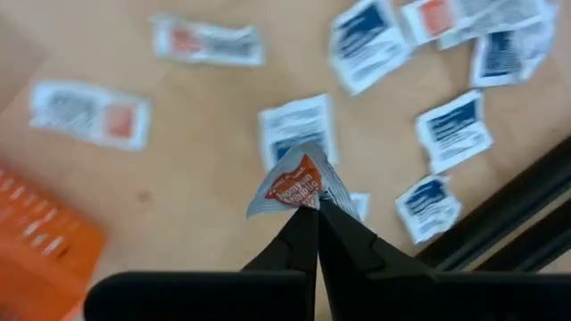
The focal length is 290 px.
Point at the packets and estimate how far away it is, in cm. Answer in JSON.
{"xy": [455, 132], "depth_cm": 20.8}
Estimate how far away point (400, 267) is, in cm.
5.9
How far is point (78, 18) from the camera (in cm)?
15.7
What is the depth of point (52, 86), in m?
0.167
